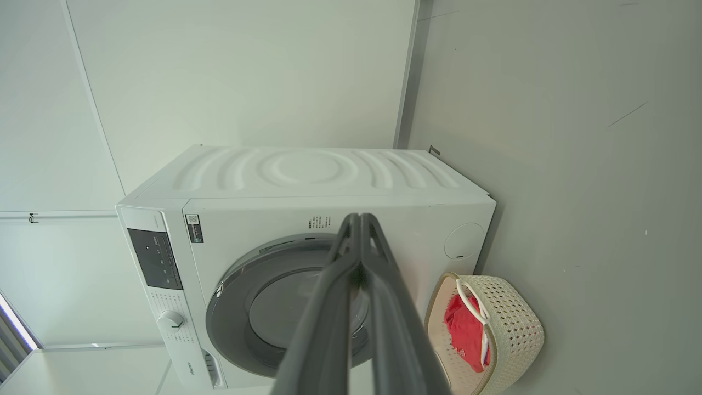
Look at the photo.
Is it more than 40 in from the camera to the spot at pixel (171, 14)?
nope
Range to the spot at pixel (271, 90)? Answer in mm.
724 mm
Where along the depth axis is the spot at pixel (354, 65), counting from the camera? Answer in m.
0.72 m
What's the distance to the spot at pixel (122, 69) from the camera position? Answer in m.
0.66 m
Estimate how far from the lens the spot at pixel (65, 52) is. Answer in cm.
63 cm
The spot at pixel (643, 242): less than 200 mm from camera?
nope
